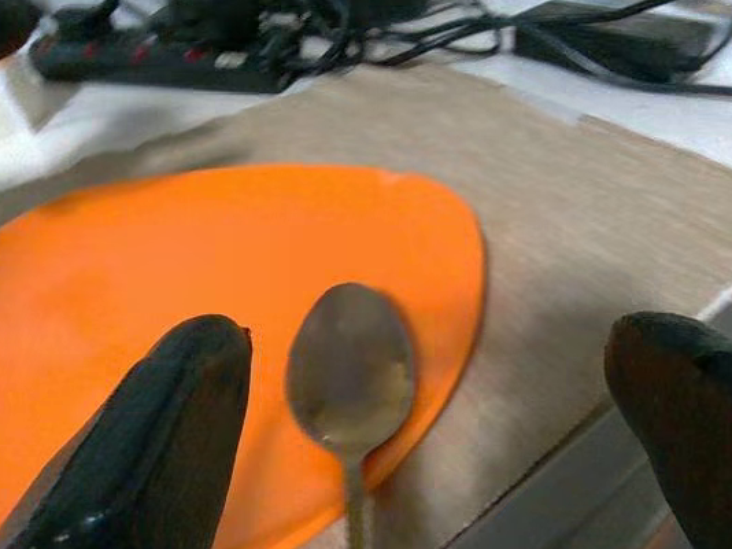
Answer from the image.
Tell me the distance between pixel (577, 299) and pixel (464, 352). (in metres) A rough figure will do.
0.06
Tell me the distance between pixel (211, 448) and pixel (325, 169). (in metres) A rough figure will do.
0.23
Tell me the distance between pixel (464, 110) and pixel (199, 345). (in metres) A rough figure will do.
0.32
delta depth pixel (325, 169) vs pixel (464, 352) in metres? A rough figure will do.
0.10
